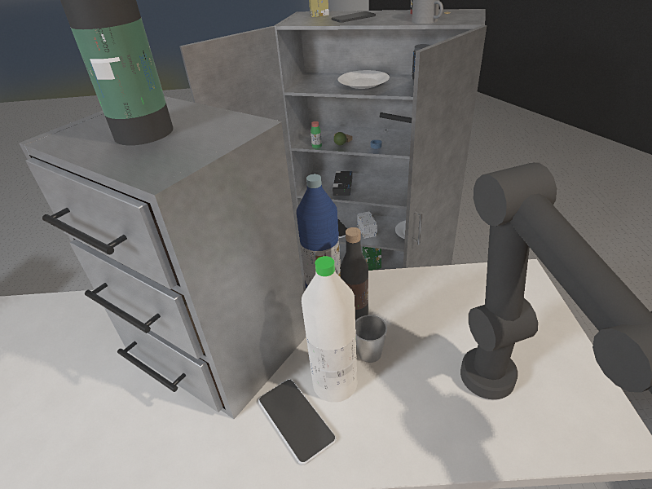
Q: Depth reading at the phone at pixel (x=297, y=421)? Use cm. Round it. Tell me briefly.
A: Looks like 79 centimetres.
Q: Depth reading at the bottle at pixel (x=317, y=227)? Use cm. Round it. Tell me briefly.
A: Looks like 91 centimetres.
Q: Depth reading at the spot at (x=345, y=306)? Use cm. Round it. Tell me briefly.
A: Looks like 69 centimetres.
